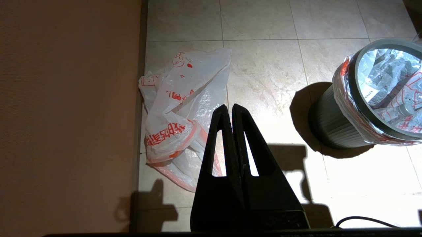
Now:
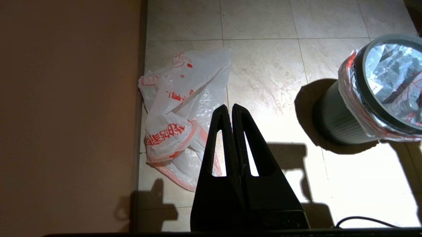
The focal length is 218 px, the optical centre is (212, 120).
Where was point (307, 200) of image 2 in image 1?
[307, 201]
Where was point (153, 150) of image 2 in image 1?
[153, 150]
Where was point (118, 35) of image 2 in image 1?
[119, 35]
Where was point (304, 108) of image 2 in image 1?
[302, 110]
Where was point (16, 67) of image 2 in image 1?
[17, 66]
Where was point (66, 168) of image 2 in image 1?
[66, 167]
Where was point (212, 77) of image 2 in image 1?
[212, 77]
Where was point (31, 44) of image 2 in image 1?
[32, 44]
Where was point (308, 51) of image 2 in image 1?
[308, 52]
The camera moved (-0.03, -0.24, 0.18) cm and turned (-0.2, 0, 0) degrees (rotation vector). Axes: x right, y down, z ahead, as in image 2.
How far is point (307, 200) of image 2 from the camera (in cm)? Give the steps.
Match in image 1: (307, 201)
Lens distortion: small
With the camera's turn undone = (307, 201) rotated by (0.2, 0, 0) degrees = (307, 200)
Disparity in x = 307 - 307 = 0 px, too small to triangulate
Estimated depth ≈ 71.2 cm
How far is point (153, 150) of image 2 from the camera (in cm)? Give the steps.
Match in image 1: (153, 150)
Lens distortion: small
With the camera's turn undone = (153, 150) rotated by (0.2, 0, 0) degrees = (153, 149)
Disparity in y = 149 - 150 = -1 px, too small to triangulate
Estimated depth ≈ 55.8 cm
